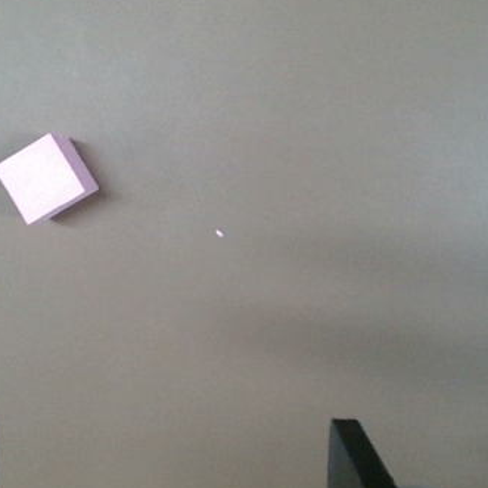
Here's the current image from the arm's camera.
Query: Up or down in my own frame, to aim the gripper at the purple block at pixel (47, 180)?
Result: Up.
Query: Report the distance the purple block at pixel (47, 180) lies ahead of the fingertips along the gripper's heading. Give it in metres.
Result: 0.348 m.
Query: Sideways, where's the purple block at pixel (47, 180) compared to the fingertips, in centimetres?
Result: 12.3 cm left.
